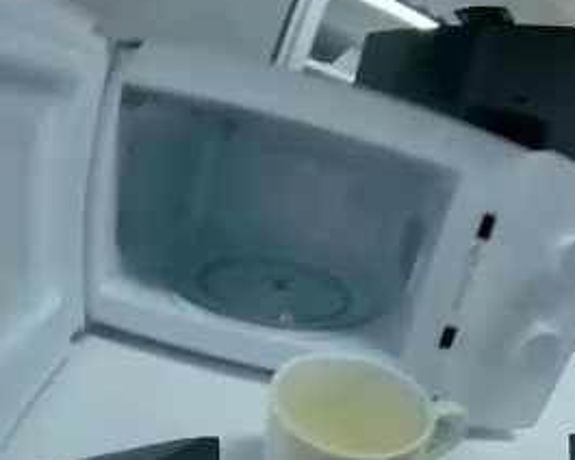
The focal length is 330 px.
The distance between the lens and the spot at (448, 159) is 8.9 inches.
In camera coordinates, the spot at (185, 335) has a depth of 12.0 inches.
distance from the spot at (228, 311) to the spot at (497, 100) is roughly 46.0 inches
